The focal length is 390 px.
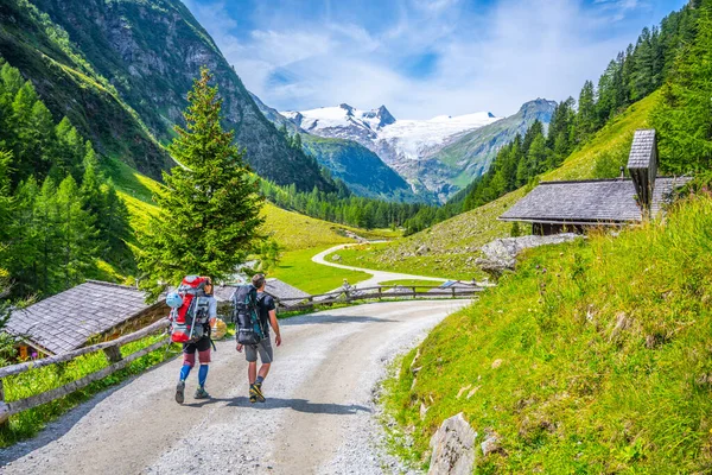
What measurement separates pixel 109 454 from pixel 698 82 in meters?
28.6

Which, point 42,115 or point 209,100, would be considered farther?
point 42,115

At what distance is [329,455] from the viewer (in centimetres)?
712

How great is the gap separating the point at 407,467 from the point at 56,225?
189ft

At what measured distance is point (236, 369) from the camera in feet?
38.4

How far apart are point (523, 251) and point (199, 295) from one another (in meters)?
8.58

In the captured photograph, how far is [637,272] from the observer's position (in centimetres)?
555

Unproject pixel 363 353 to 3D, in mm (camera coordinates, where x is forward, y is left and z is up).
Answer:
(14578, -291, -4365)

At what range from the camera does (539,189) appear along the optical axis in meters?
30.3

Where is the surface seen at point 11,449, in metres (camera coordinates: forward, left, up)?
(6.77, 6.04, -3.71)

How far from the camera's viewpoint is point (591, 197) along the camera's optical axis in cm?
2583

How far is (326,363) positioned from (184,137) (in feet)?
44.4

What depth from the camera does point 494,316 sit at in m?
8.49

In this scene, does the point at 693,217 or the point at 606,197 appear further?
the point at 606,197

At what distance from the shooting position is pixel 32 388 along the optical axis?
9055 millimetres

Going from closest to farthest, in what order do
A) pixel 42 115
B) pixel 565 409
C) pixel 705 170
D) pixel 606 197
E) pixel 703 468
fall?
1. pixel 703 468
2. pixel 565 409
3. pixel 705 170
4. pixel 606 197
5. pixel 42 115

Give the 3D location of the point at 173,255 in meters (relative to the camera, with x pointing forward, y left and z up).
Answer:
(18.22, 8.59, -0.87)

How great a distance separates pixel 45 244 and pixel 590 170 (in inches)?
3161

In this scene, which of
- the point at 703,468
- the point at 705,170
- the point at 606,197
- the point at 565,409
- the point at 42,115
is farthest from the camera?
the point at 42,115

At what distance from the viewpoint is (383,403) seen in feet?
32.6

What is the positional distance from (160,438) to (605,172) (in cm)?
5780

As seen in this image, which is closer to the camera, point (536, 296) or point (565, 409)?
point (565, 409)

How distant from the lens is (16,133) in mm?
69812
